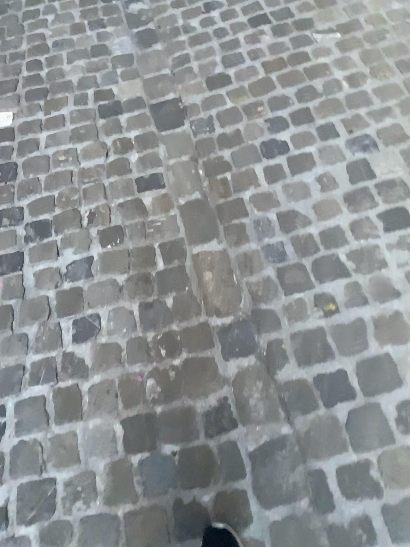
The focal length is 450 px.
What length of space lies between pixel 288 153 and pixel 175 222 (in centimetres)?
46

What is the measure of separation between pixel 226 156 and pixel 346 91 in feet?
1.69

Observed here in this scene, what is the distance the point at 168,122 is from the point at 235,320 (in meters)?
0.88

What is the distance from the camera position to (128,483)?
109 centimetres

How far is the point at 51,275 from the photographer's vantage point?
1429mm

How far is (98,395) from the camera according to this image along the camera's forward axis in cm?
121

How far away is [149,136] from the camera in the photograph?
5.64ft

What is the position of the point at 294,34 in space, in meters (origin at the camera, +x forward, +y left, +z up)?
(1.90, -0.38, 0.98)

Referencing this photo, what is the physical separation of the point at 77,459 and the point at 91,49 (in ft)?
5.77

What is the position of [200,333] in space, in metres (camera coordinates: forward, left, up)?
(1.28, 0.01, -0.19)

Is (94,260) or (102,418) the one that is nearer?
(102,418)

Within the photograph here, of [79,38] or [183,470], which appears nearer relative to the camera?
[183,470]

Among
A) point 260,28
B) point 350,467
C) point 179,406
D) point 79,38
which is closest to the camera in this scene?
point 350,467

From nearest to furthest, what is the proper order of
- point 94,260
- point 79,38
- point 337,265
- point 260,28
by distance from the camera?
1. point 337,265
2. point 94,260
3. point 260,28
4. point 79,38

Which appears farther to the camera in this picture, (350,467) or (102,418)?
(102,418)

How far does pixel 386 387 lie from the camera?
1121 mm

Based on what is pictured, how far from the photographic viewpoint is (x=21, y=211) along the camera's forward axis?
159cm

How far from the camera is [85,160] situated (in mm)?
1688

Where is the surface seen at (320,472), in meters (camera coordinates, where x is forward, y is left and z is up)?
(1.06, -0.27, -0.48)

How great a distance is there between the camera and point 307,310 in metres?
1.27

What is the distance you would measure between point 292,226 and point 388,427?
2.07ft

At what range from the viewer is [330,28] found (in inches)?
73.8

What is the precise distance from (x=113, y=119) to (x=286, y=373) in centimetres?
121
